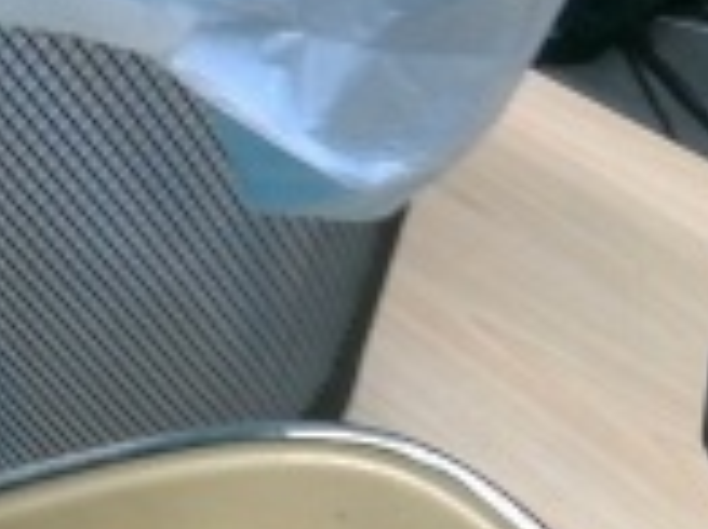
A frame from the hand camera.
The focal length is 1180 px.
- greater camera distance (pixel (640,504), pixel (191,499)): pixel (640,504)
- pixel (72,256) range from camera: 23.6 centimeters
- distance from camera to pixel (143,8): 15.1 centimeters
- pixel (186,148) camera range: 23.1 centimeters
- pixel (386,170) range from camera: 18.4 centimeters
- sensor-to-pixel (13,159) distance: 21.4 centimeters
